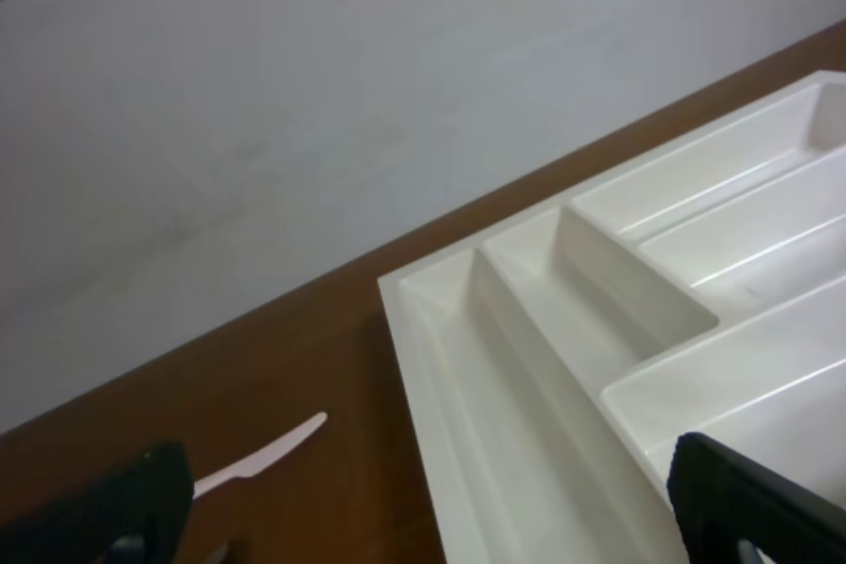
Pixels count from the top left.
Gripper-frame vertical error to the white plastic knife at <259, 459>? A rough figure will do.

down: 220 mm

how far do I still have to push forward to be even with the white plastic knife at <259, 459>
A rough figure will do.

219 mm

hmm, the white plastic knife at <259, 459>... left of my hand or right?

left

